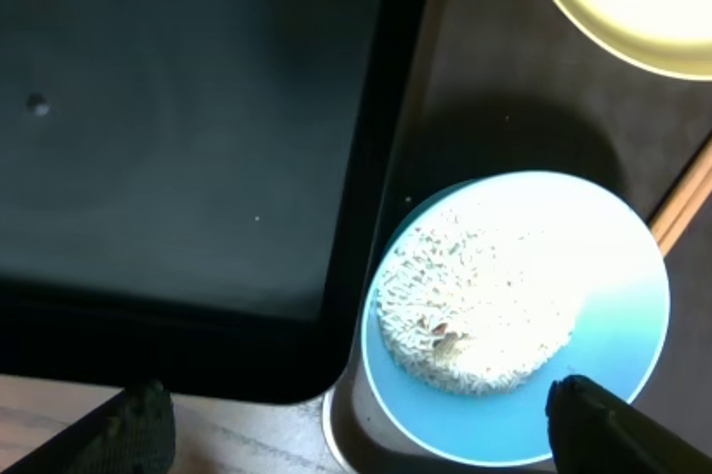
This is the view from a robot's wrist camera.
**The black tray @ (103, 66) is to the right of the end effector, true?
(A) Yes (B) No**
B

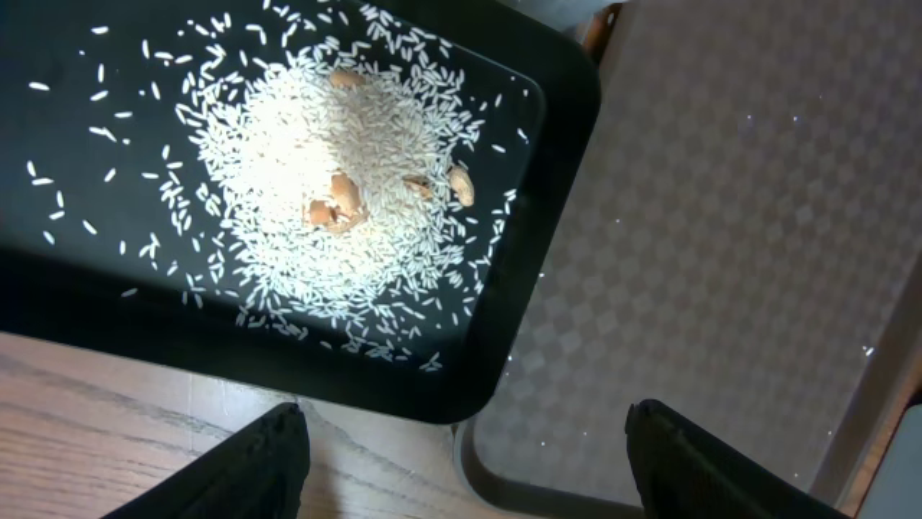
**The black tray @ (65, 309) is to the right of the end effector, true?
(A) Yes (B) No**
B

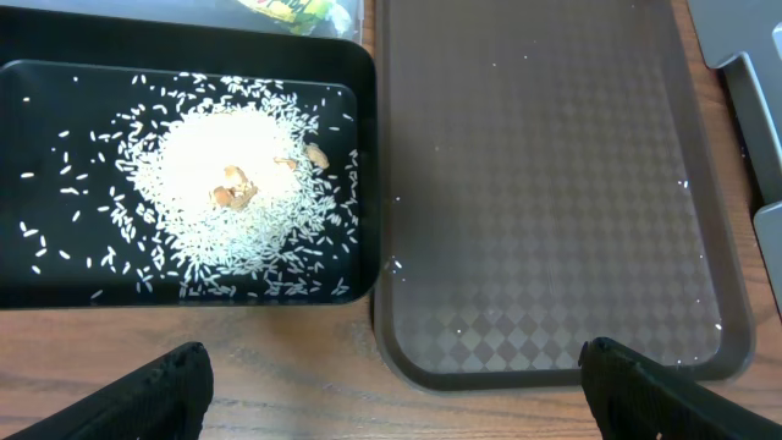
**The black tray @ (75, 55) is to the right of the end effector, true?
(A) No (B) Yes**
A

